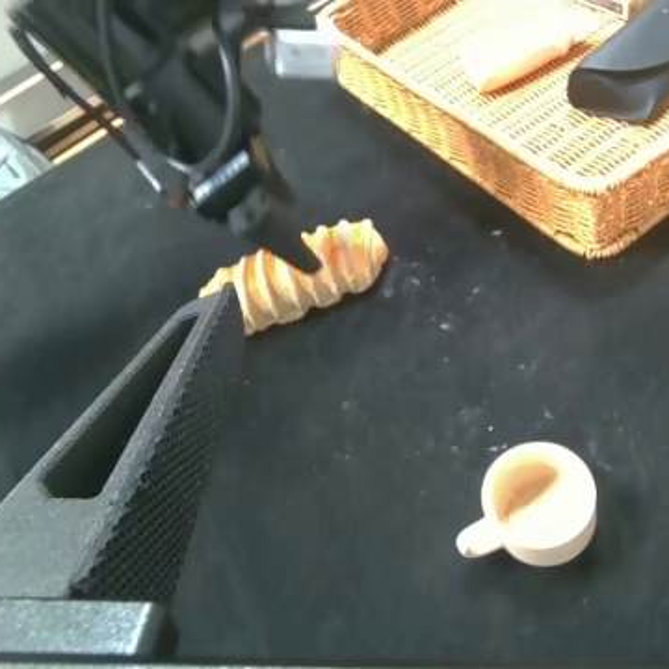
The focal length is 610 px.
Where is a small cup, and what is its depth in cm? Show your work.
Pixel: (534, 539)
Edge pixels: (522, 560), (538, 442)
Size in the image = sqrt((538 - 522)**2 + (560 - 442)**2) = 119 px
Actual size ~ 5.9 cm
Distance from the camera = focal length * actual size / size in the image = 610 * 5.9 / 119 = 30.2 cm
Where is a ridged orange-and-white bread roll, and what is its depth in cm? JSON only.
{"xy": [281, 290], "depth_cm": 44.6}
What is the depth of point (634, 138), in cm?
47.0
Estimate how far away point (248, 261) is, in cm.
46.2
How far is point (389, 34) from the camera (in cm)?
64.1
